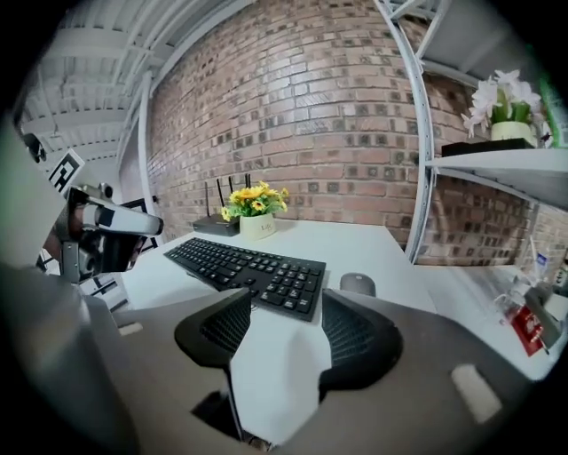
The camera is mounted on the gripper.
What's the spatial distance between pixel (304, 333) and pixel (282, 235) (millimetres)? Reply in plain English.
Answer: Looks like 335 millimeters.
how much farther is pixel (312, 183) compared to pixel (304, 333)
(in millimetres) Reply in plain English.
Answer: The gap is 385 millimeters.
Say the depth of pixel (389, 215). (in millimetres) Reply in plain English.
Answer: The camera is 456 millimeters from pixel (389, 215).
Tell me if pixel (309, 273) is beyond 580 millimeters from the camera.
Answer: nope
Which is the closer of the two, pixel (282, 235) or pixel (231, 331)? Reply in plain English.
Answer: pixel (231, 331)
